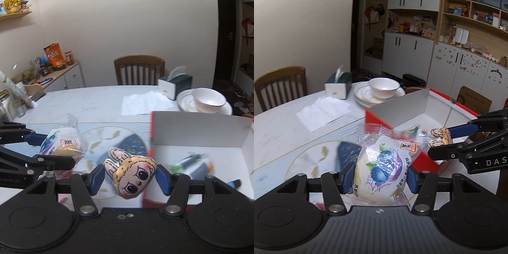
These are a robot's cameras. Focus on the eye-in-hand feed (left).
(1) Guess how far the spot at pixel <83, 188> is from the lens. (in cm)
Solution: 7.5 centimetres
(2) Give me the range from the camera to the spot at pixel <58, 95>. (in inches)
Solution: 29.2 inches
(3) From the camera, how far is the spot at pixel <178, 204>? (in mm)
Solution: 58 millimetres
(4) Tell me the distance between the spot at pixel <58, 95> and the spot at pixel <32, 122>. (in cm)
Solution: 23.8 centimetres
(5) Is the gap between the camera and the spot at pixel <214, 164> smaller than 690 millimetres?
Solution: yep
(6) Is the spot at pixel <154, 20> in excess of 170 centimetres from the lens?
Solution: nope
